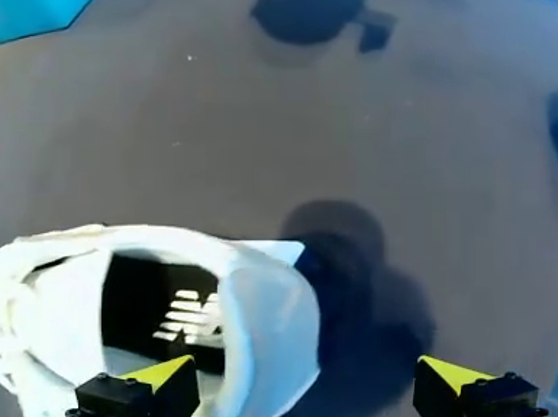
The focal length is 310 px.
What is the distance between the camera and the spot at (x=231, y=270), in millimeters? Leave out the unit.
102
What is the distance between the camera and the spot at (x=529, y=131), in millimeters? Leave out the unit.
200
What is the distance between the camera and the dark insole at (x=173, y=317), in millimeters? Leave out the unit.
152
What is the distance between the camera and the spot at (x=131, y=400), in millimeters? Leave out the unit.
60
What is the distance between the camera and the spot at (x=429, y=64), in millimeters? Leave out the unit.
222
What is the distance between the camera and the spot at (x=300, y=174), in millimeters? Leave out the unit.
207
